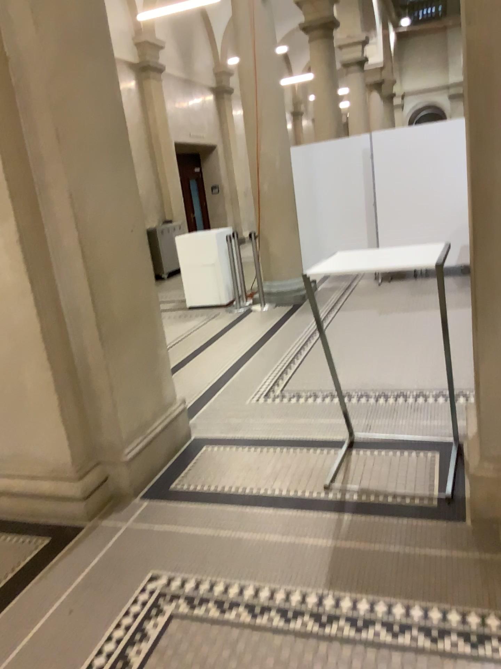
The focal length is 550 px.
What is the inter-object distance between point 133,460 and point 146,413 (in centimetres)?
28

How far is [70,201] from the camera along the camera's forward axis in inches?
105

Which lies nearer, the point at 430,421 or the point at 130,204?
the point at 130,204

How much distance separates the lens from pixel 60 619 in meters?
2.13

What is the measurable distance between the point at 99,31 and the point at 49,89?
0.53 m

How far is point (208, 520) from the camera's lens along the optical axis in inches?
104

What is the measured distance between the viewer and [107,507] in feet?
9.38

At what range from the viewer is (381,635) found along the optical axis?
1862 millimetres

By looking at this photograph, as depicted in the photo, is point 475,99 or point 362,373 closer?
point 475,99

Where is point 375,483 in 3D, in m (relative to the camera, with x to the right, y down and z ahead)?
(0.63, 0.77, 2.75)

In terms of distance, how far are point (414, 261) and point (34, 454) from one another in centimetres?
214

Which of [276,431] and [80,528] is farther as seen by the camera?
[276,431]

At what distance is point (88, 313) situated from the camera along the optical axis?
9.04 feet

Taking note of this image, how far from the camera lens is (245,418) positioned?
12.4 feet

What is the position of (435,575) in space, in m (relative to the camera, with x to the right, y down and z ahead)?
(0.71, 0.94, 2.11)

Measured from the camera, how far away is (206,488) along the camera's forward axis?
9.64ft

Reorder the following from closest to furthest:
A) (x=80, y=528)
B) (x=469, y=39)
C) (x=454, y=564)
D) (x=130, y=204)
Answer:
(x=469, y=39)
(x=454, y=564)
(x=80, y=528)
(x=130, y=204)

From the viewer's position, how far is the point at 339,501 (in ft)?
8.68

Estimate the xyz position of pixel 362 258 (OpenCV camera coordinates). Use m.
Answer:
(0.56, -0.34, 2.73)

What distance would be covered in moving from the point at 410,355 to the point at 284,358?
1056 millimetres

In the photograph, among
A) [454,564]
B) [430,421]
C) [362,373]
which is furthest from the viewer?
[362,373]

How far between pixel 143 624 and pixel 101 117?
7.71 feet

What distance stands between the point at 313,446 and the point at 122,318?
51.7 inches
